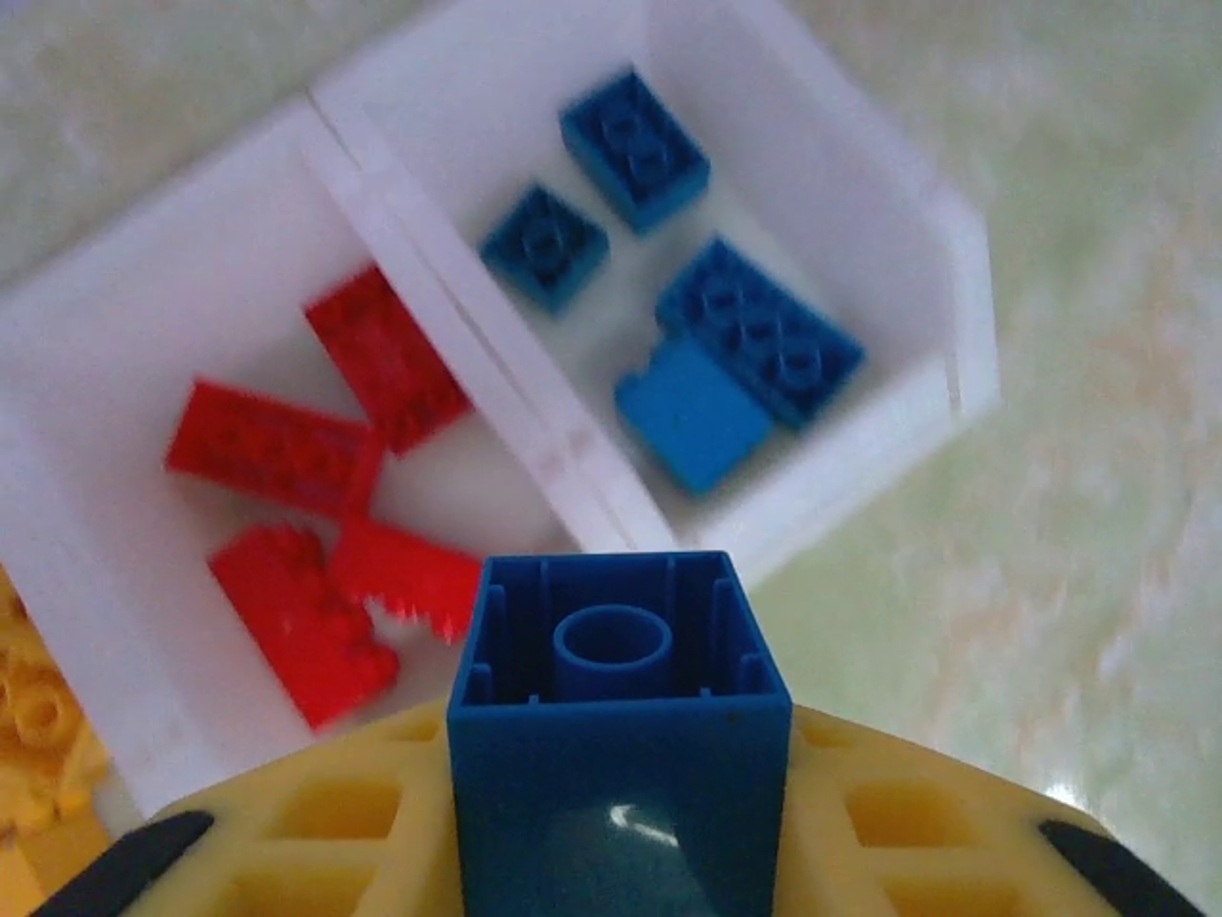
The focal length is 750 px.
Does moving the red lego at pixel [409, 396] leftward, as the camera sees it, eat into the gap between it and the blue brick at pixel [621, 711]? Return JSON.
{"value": "no"}
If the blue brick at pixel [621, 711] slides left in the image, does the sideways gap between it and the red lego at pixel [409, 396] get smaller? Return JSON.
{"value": "yes"}
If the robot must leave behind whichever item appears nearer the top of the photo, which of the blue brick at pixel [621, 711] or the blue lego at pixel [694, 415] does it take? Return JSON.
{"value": "the blue brick"}
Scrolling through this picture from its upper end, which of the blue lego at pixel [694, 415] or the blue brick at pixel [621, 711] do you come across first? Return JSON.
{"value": "the blue lego"}
